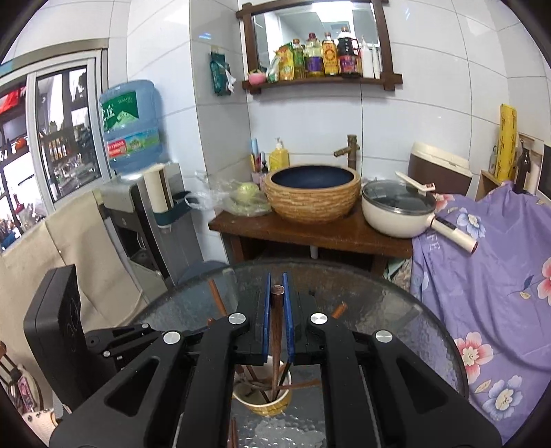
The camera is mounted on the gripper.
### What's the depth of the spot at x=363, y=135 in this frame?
Roughly 891 mm.

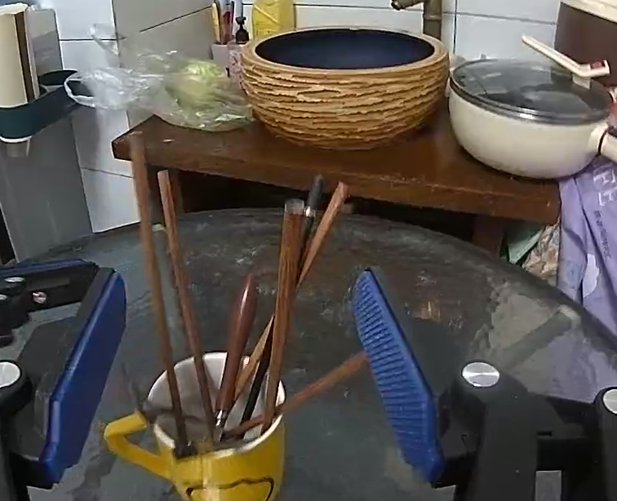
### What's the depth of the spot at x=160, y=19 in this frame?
Roughly 938 mm.

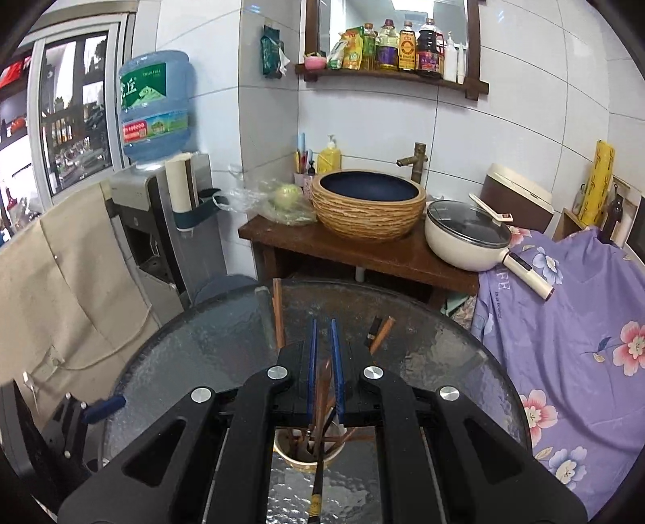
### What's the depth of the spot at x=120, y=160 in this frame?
Roughly 709 mm.

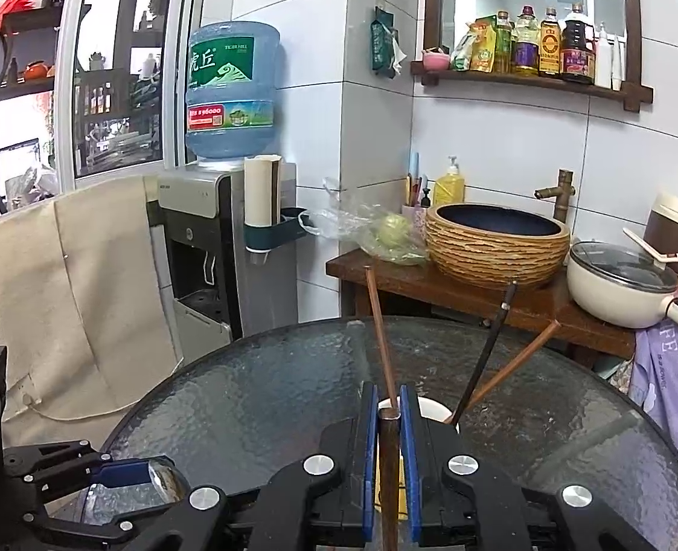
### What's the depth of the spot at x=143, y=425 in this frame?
Roughly 436 mm.

